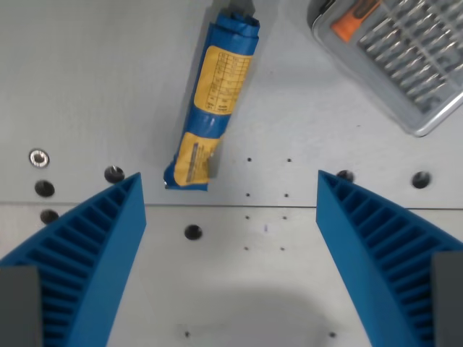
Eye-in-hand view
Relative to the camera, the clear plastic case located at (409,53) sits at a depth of 34 centimeters.
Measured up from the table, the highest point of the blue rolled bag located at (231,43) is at 3 centimeters.
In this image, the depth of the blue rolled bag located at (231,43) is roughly 32 centimeters.
